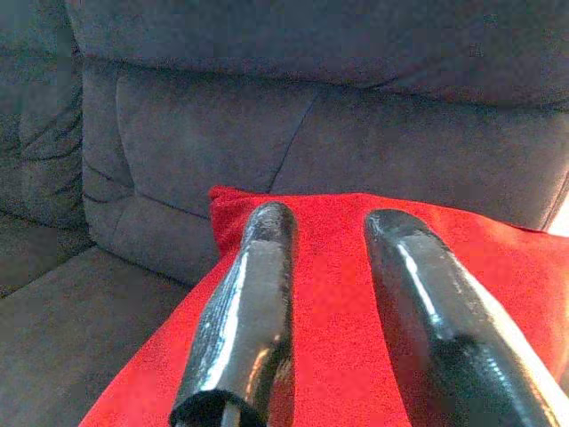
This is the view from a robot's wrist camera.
Check whether the distance from the camera to the spot at <467, 60> exceeds 13 centimetres. Return a boolean. True
From the camera's point of view, which is nearer: the spot at <505, 76> or the spot at <383, 108>? The spot at <505, 76>, I think.
depth from camera for the spot at <113, 100> Around 50.6 centimetres.
How long would a straight line from the spot at <505, 76> to the spot at <37, 363> be? Close to 58.2 centimetres.
Say the depth of the spot at <546, 166>. Roughly 31.8 centimetres from the viewpoint.
What's the distance from my viewpoint to the spot at <74, 342>? About 45.7 centimetres.
Depth estimate for the spot at <37, 363>, please. 43.3 centimetres.
Find the distance between the spot at <74, 342> and the spot at <546, 166>. Straight line: 55.8 centimetres.
